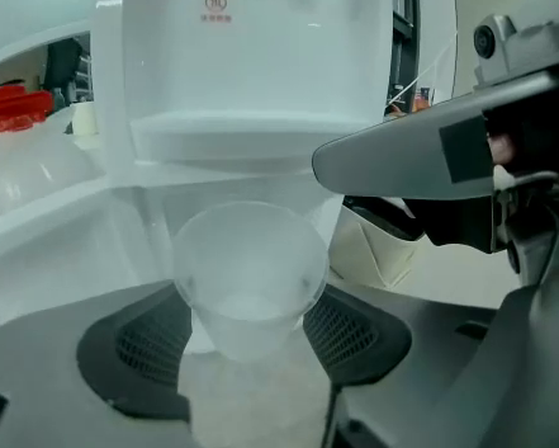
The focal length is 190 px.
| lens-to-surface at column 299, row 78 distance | 16.4 centimeters. |
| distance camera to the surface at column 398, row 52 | 87.5 centimeters. |
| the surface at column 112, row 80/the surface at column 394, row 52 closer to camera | The surface at column 112, row 80. |
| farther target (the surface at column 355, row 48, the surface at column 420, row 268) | The surface at column 420, row 268. |
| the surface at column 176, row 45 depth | 10.5 centimeters. |
